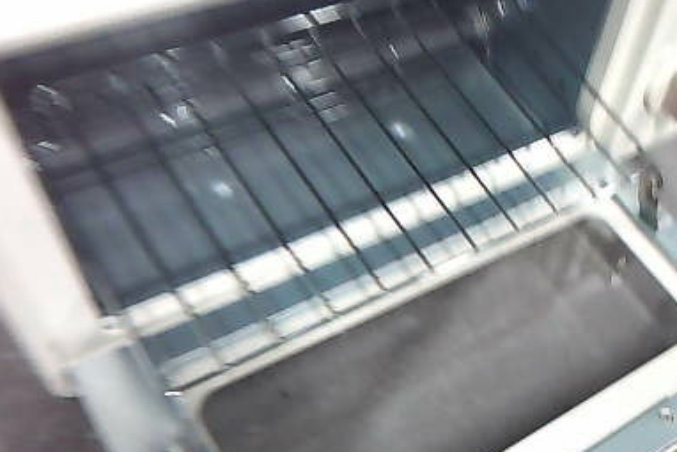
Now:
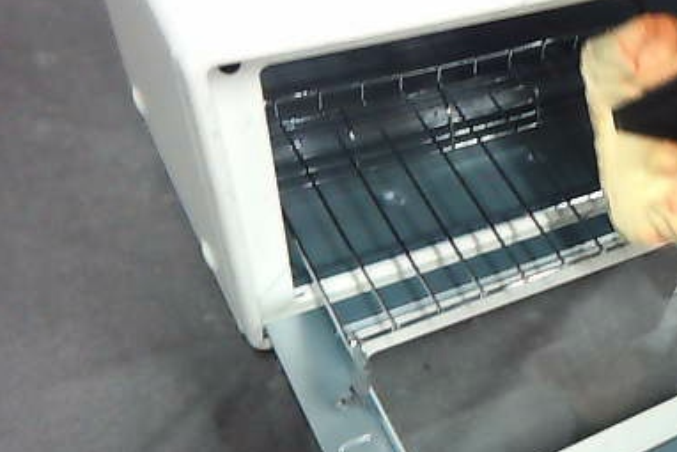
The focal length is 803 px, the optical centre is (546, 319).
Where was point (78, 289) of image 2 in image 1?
out of view
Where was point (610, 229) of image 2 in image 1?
[483, 217]
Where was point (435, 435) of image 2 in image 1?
out of view
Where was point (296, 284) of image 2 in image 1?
[102, 314]
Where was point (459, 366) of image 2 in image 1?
[324, 389]
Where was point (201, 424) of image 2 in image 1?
out of view
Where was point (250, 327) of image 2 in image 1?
[49, 376]
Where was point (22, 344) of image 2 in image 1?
out of view
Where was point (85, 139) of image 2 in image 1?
out of view
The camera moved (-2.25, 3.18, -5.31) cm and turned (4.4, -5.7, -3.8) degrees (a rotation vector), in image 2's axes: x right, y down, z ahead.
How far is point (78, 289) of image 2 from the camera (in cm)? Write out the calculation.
In image 1: out of view, so can't triangulate
Estimated depth ≈ 43.1 cm
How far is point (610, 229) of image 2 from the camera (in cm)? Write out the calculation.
In image 1: (483, 217)
Lens distortion: small
Corrected for the turn = (483, 217) rotated by (-4.4, 5.7, 3.8) degrees = (568, 278)
Parallax in y = 278 - 229 = 49 px
Pixels from centre = 278 - 319 = -41 px
Depth = (focal length · move down - pixels from centre · move ahead) / parallax = (803 · 3.18 - (-41) · (-5.31)) / 49 = (2553.54 - 217.71) / 49 = 2335.83 / 49 = 47.7 cm
